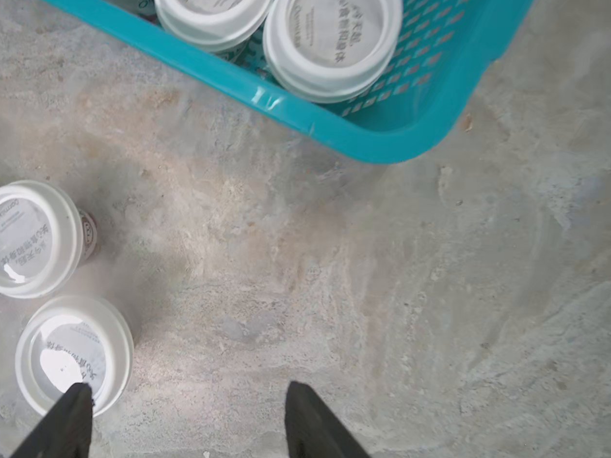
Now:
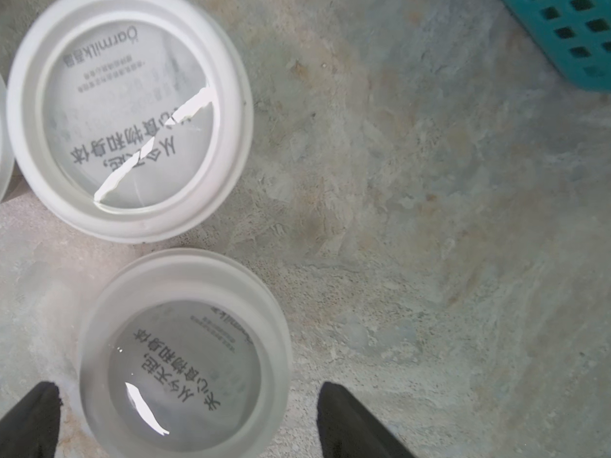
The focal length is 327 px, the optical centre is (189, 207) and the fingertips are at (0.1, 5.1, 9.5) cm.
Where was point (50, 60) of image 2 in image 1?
out of view
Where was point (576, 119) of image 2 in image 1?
[326, 149]
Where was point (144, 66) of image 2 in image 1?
[24, 214]
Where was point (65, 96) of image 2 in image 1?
out of view
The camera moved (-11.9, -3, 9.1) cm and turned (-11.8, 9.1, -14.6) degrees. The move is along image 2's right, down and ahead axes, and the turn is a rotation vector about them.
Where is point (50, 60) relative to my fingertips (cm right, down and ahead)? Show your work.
Same point in image 1: out of view, so can't triangulate
Depth ≈ 9.2 cm
Right of the camera ≈ -3.9 cm
Down from the camera ≈ -3.9 cm
From the fingertips = (right, down, depth) − fingertips = (-3.9, -3.9, 9.2) − (0.1, 5.1, 9.5) = (-4.0, -9.0, -0.3) cm
Between the fingers? no
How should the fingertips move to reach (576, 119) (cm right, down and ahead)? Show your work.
Same point in image 1: (326, 149)
Lens distortion: small
With the camera's turn undone = (326, 149) rotated by (11.8, -9.1, 14.6) degrees = (292, 113)
Disparity in x = 292 − 576 = -284 px
Pixels from centre = 292 − 189 = 103 px
Depth = (focal length × move right − pixels from centre × move ahead) / disparity = (327 × (-11.9) − 103 × 9.1) / (-284) = (-3891.3 − 937.3) / (-284) = -4828.6 / (-284) = 17.0 cm
Right of the camera ≈ 20.2 cm
Down from the camera ≈ -4.3 cm
From the fingertips = (right, down, depth) − fingertips = (20.2, -4.3, 17.0) − (0.1, 5.1, 9.5) = (20.1, -9.4, 7.5) cm
Between the fingers? no
